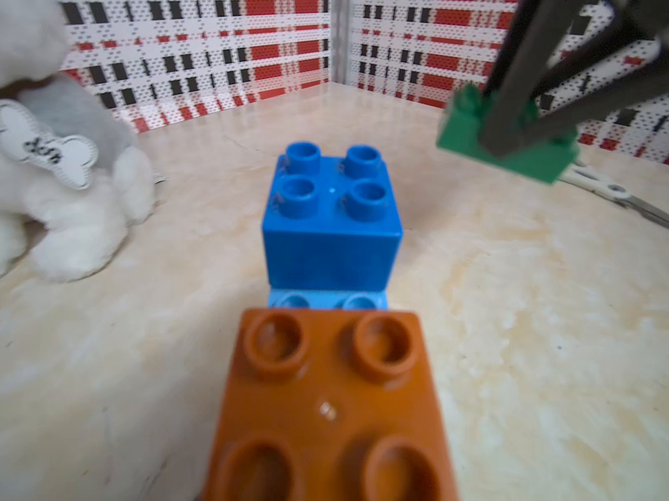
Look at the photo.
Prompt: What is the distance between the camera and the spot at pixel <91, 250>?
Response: approximately 200 mm

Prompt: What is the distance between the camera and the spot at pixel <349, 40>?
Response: approximately 675 mm

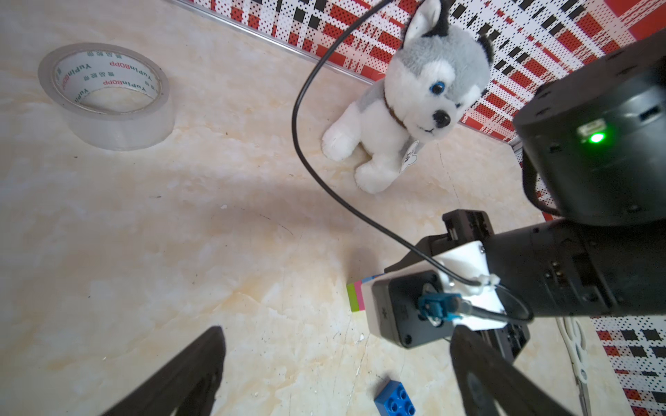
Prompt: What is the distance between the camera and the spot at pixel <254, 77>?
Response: approximately 378 mm

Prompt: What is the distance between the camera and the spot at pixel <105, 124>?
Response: approximately 221 mm

